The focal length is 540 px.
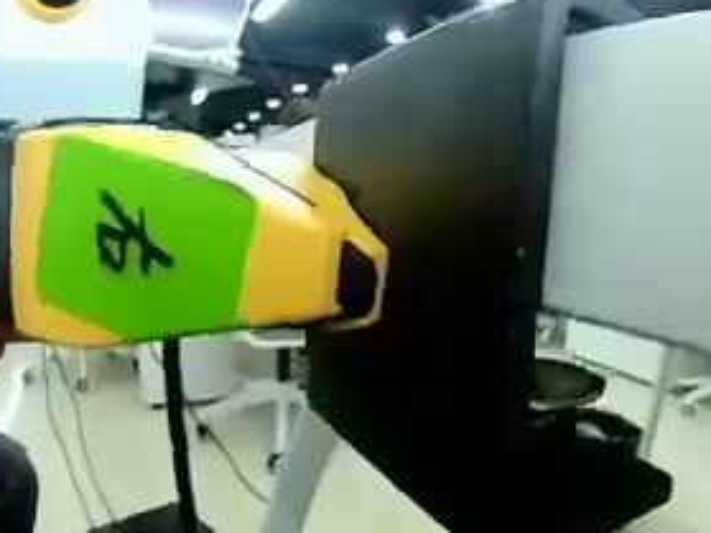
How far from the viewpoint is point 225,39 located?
69.3cm

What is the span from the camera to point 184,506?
94.3 centimetres

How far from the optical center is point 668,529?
3.723ft

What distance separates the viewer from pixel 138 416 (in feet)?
6.224

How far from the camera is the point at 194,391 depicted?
6.546 feet

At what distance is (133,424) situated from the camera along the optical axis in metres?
1.828
